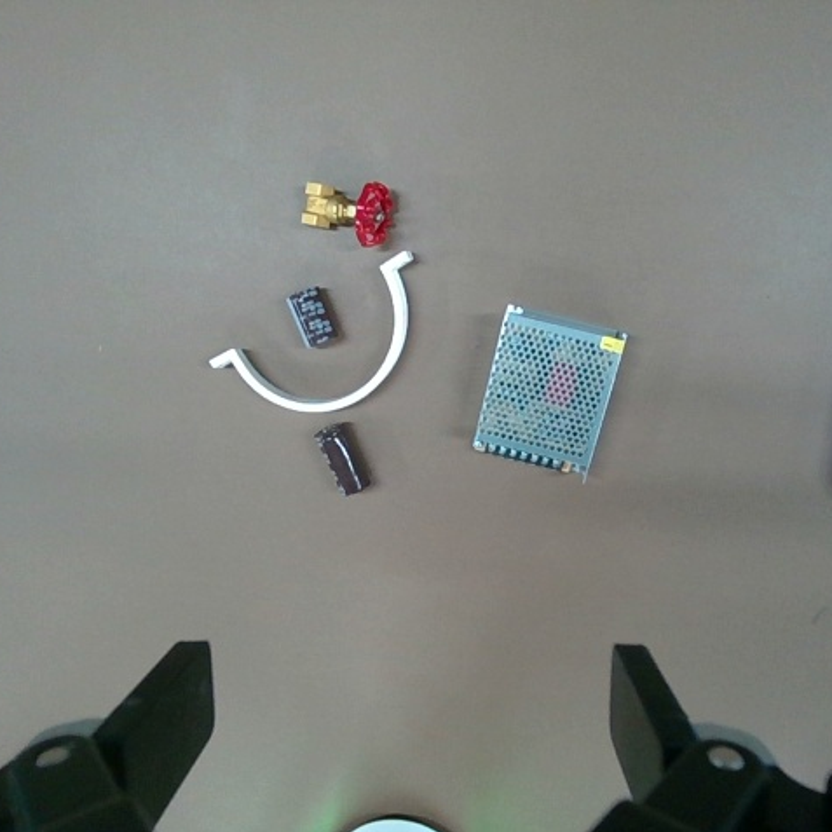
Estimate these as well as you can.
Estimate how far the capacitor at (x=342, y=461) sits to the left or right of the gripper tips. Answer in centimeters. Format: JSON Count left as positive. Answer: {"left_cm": 8.8}
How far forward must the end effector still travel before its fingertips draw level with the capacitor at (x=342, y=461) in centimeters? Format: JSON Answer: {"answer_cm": 43.4}
